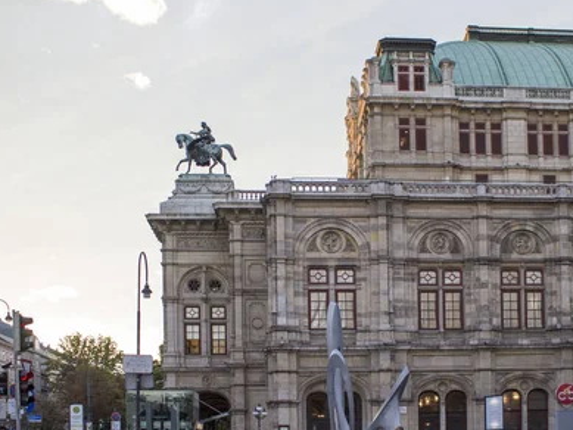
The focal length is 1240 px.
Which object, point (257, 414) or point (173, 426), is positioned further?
point (257, 414)

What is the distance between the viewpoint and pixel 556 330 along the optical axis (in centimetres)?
7532

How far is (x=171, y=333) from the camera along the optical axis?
7982cm

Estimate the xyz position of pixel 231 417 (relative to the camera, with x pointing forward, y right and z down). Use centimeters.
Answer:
(7802, -342, 1272)

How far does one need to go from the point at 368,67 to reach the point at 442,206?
10735 millimetres

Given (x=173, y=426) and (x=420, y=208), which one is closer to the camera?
(x=173, y=426)

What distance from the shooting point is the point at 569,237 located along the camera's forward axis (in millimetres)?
76098

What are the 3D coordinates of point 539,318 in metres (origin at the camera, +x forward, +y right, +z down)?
(76.06, 15.66, 6.42)

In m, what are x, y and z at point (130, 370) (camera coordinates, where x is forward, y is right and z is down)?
(39.33, -4.92, 4.90)

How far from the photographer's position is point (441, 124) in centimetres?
7959

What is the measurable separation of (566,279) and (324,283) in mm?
14913

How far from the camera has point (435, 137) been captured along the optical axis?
7959 cm

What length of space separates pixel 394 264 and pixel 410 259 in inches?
45.4

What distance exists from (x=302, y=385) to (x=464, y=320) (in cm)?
1068

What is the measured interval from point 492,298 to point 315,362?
11.5 metres

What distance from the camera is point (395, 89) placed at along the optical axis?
79681 mm

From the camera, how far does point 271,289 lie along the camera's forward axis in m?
73.9

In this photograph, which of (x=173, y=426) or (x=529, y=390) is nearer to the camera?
(x=173, y=426)

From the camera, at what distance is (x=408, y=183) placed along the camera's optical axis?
75.9 metres

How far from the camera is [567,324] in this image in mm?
75172

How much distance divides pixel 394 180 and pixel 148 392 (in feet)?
92.8
